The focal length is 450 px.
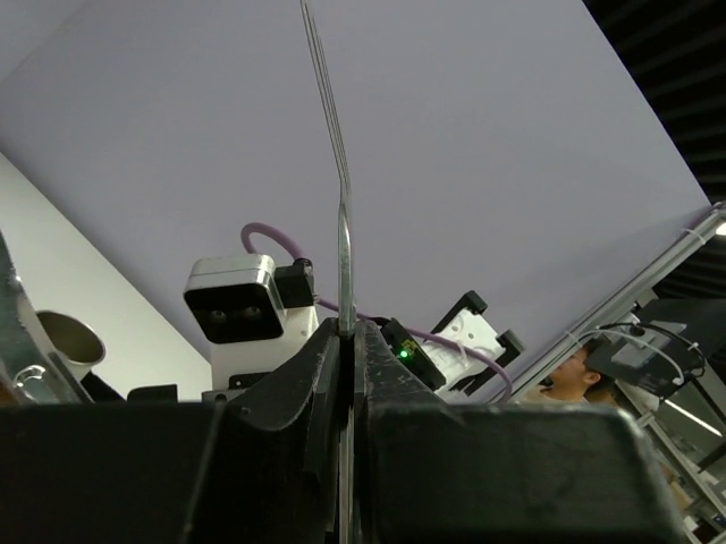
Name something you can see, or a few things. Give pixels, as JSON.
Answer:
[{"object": "thin tongs blade", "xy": [342, 170]}]

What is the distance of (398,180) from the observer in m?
0.797

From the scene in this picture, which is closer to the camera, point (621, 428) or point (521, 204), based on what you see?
point (621, 428)

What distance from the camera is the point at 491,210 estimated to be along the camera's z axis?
0.813 meters

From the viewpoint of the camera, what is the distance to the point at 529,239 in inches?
32.48

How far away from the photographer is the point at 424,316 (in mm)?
837

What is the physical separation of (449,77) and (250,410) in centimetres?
81.0

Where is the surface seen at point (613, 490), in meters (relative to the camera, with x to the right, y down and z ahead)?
(0.016, 0.014, 0.029)

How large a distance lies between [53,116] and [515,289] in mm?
881

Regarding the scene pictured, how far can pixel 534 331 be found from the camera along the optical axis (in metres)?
0.855

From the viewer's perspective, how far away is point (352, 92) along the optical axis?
76.9 centimetres

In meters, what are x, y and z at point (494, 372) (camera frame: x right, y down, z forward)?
(0.147, 0.108, 0.511)

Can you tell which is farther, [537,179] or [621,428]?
[537,179]

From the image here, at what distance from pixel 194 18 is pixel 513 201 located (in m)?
0.643

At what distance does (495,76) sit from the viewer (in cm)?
77.5

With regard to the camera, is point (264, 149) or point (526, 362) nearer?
point (264, 149)

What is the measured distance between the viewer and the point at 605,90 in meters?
0.788

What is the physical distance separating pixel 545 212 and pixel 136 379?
28.81 inches
